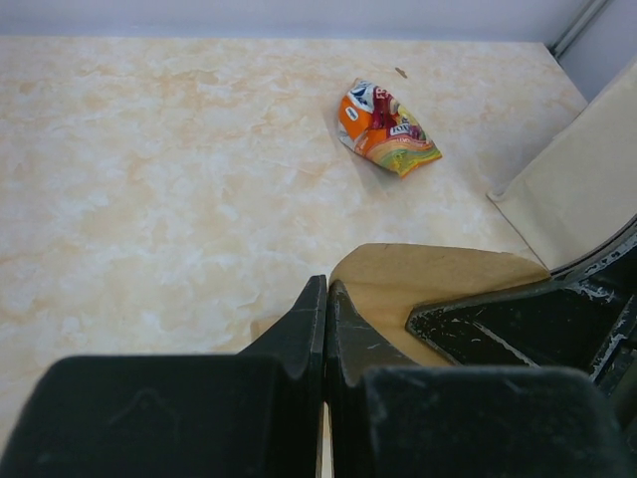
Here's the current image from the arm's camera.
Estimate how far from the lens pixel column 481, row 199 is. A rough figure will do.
about 51 cm
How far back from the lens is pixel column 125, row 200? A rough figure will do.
about 40 cm
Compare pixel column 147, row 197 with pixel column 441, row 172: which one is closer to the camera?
pixel column 147, row 197
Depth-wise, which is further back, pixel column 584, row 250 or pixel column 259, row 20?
pixel column 259, row 20
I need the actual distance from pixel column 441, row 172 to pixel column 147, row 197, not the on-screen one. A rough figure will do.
about 36 cm
